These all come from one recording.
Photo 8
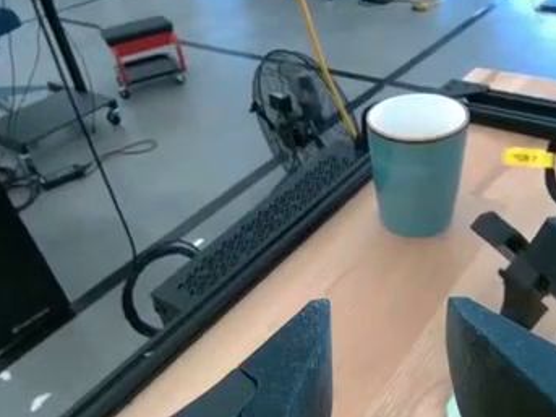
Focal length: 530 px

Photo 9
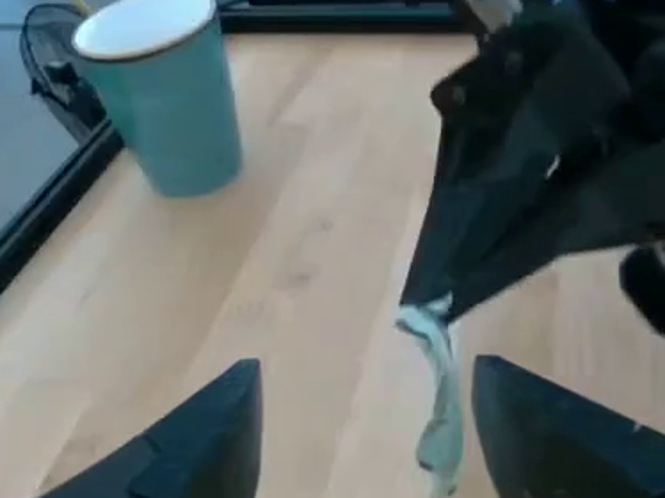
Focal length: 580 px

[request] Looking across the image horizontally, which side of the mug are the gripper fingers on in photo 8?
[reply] left
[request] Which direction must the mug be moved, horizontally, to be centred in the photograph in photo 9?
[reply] right
